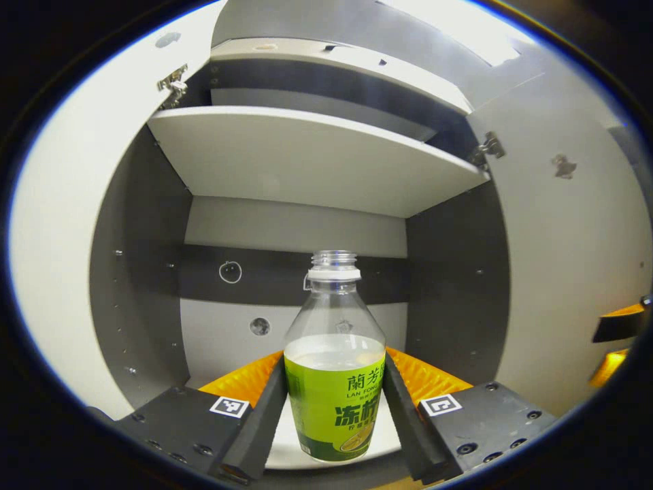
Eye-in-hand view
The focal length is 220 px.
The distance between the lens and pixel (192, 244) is thirty-seven centimetres.
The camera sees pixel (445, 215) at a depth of thirty-nine centimetres.
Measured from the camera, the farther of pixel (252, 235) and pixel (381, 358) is pixel (252, 235).
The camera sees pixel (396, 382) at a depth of nine centimetres.
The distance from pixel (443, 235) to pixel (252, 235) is thirty-eight centimetres.
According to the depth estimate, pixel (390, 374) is ten centimetres from the camera.
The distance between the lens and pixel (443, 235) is thirty-nine centimetres.
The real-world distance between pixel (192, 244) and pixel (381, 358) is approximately forty centimetres.
